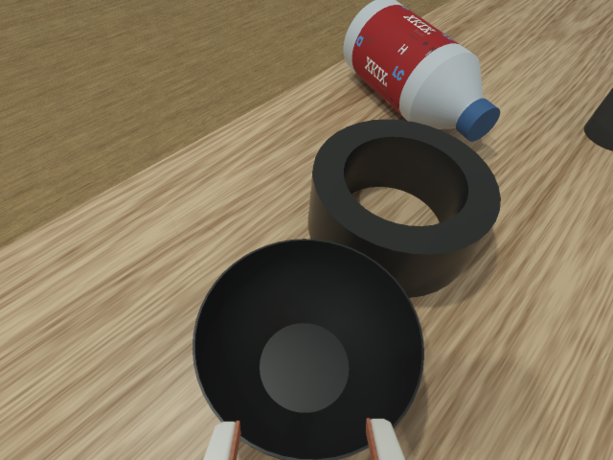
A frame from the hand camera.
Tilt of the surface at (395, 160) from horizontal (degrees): 90 degrees
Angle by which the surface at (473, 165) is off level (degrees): 0 degrees
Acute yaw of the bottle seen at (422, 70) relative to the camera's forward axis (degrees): 33 degrees
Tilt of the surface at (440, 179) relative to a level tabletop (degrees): 90 degrees
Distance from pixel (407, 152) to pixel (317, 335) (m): 0.139 metres
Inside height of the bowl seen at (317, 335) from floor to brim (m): 0.045 metres
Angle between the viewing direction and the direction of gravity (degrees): 38 degrees
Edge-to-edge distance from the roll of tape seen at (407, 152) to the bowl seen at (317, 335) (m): 0.008 metres
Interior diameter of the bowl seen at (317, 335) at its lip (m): 0.101 metres
